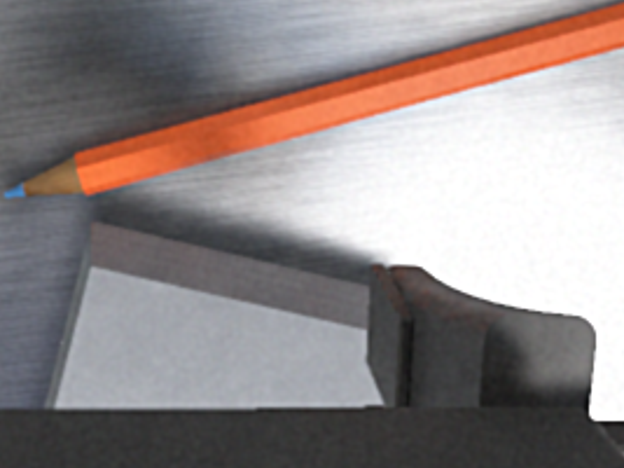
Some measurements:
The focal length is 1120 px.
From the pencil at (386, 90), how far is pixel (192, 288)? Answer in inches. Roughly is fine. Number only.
2
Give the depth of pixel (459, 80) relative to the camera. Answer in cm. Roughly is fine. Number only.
18
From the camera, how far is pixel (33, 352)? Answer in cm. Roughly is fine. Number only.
19
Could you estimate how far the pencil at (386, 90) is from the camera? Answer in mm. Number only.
182
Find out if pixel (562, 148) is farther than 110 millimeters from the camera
yep
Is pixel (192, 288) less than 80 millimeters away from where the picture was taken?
nope
